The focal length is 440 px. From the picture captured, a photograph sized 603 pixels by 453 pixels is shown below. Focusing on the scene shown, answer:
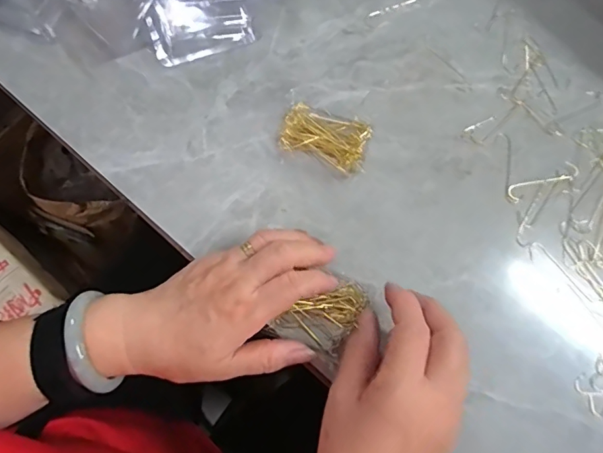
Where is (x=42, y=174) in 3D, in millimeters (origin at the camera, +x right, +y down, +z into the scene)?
(-419, -86, 700)

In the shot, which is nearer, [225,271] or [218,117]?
[225,271]

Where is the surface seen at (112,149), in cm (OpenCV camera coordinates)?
(-15.8, -6.5, 36.0)

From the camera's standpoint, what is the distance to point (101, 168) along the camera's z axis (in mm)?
356

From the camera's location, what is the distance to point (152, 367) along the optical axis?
0.289 meters

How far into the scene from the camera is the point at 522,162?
0.375m

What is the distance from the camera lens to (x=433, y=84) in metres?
0.392

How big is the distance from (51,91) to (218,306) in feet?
0.834

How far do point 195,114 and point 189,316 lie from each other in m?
0.174

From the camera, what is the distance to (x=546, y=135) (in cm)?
38.4

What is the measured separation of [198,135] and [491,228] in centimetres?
25.0

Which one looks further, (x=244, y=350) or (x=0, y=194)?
(x=0, y=194)

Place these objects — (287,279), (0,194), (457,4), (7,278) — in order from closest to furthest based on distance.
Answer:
(287,279)
(457,4)
(7,278)
(0,194)

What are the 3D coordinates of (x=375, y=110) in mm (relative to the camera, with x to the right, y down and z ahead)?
(65, -103, 382)

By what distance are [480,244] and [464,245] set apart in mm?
13

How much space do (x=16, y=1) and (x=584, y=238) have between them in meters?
0.543

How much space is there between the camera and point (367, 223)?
352 millimetres

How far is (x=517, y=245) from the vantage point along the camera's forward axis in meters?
0.359

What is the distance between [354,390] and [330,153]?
17.8 centimetres

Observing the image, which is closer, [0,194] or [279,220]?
[279,220]

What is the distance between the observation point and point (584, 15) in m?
0.422

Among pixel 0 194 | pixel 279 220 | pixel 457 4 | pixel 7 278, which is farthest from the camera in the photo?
pixel 0 194

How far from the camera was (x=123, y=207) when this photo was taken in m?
0.673
